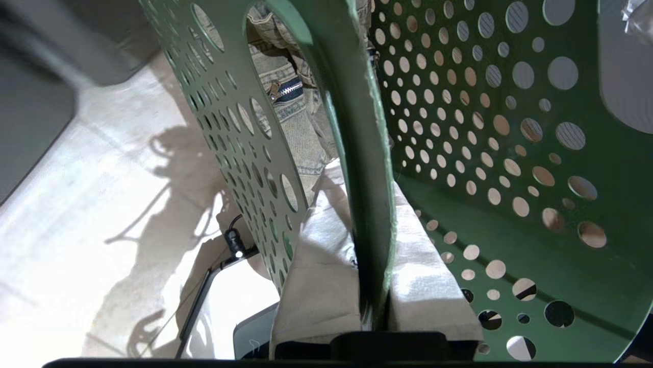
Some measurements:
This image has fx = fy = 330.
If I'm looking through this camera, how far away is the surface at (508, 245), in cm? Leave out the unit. 23.1
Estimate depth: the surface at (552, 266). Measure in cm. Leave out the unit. 21.4
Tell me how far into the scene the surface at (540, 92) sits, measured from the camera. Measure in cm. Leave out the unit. 19.1
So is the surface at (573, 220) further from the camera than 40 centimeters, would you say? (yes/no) no
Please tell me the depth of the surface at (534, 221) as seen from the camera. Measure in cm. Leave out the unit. 21.6
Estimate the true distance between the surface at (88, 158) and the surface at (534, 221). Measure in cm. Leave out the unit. 76.8
